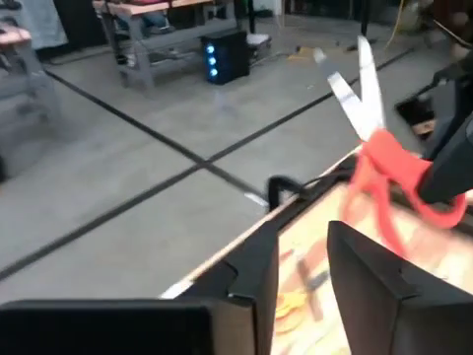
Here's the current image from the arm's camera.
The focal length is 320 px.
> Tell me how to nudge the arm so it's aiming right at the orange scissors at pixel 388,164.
right by 5.1cm, up by 0.4cm
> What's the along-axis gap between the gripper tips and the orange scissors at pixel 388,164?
~7.3cm
